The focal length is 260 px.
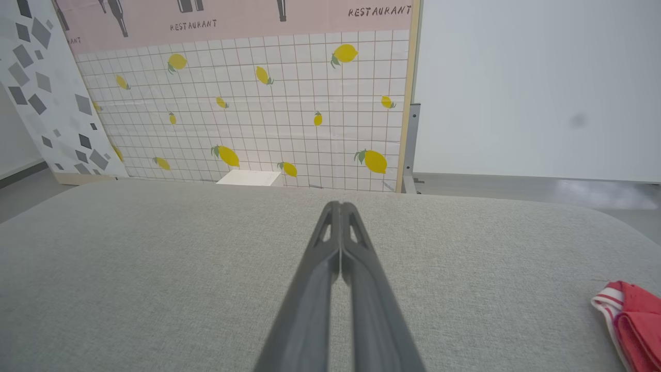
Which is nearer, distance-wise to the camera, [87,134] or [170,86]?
[170,86]

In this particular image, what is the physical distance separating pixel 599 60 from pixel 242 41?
119.5 centimetres

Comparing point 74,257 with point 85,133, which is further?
point 85,133

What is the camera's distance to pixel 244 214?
1.299 ft

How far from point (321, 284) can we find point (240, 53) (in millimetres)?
951

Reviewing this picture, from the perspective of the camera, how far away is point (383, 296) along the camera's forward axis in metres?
0.069

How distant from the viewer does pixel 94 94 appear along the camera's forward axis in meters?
1.028

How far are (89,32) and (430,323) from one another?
137.5 cm

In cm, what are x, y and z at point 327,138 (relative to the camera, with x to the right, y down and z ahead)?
(-1.2, -16.9, 93.8)

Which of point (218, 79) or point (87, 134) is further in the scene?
point (87, 134)

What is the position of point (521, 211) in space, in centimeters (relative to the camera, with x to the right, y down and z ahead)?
(29.6, 4.3, 39.1)

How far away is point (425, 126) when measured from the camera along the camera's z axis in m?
1.030

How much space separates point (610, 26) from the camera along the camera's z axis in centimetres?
75.9

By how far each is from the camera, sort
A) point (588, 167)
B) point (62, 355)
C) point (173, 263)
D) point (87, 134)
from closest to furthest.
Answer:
point (62, 355)
point (173, 263)
point (588, 167)
point (87, 134)

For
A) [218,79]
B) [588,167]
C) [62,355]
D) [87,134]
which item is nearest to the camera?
[62,355]

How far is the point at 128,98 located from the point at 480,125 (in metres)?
1.408

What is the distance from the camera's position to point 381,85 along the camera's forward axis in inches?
32.18

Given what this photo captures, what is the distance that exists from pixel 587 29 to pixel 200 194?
1231mm

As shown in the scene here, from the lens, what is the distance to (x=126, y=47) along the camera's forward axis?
2.939ft

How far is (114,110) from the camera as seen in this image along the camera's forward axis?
105.0cm

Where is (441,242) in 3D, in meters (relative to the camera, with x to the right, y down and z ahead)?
(0.140, 0.074, 0.324)

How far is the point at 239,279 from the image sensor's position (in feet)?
0.919

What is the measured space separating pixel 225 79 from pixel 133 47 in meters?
0.368
